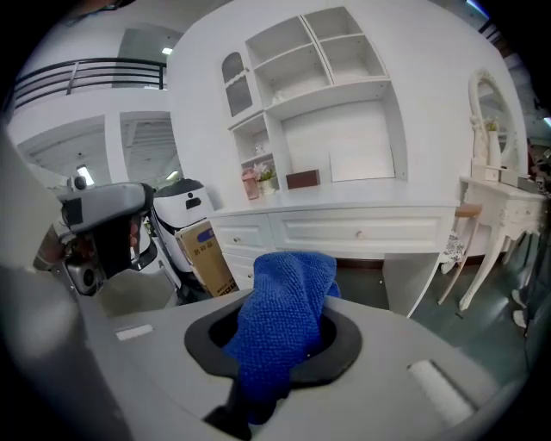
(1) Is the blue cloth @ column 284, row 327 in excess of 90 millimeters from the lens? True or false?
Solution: false
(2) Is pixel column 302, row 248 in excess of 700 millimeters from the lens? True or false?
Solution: false
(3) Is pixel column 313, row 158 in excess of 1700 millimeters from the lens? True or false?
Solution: false
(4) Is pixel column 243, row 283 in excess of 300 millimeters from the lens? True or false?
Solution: true
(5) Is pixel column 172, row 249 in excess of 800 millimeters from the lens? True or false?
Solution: true
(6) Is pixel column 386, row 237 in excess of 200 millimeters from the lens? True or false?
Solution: true
